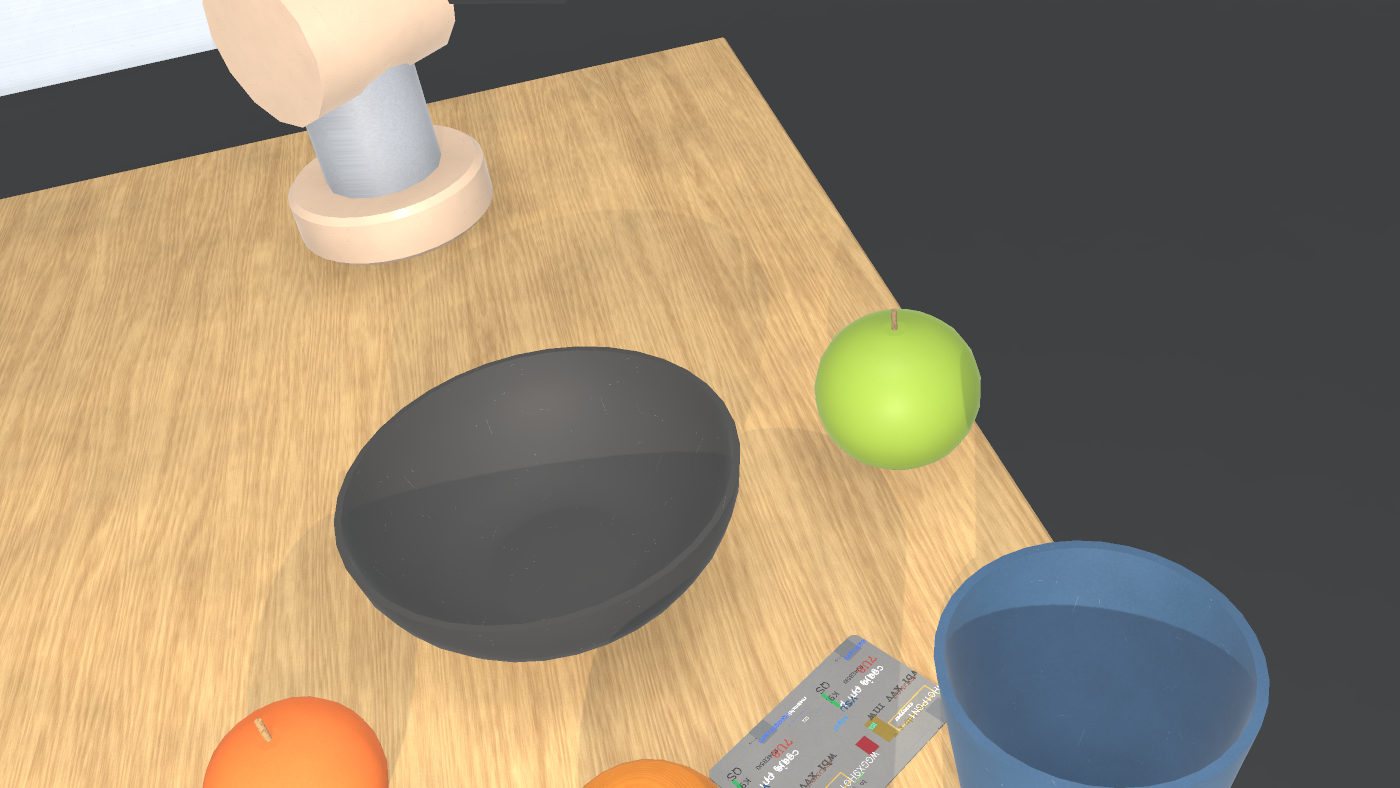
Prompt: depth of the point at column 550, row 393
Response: 23.0 in.

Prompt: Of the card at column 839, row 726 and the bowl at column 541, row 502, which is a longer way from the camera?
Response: The bowl.

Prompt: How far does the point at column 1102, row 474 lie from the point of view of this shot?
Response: 70.6 in.

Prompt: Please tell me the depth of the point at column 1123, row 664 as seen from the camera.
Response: 15.3 in.

